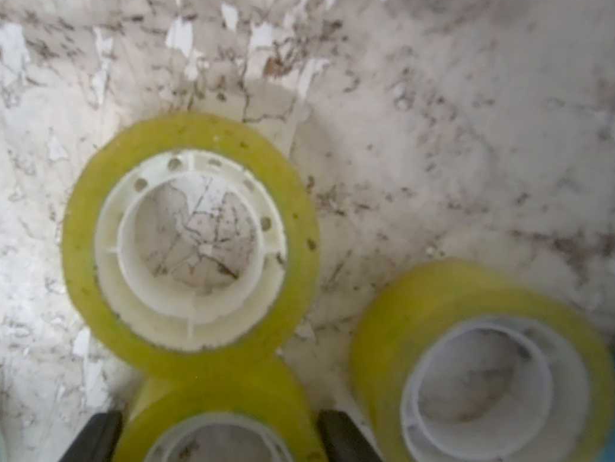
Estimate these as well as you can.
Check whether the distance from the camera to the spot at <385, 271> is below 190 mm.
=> Yes.
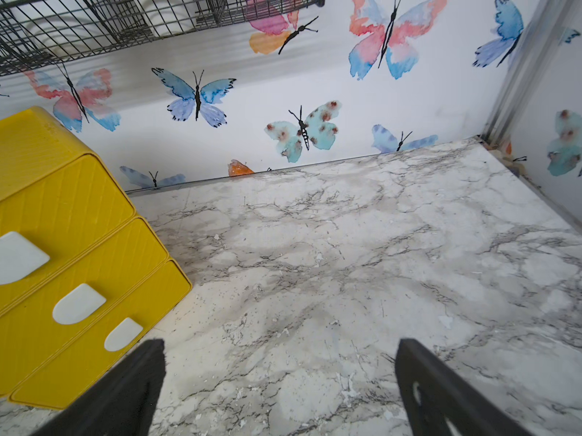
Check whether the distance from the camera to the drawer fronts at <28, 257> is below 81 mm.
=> No.
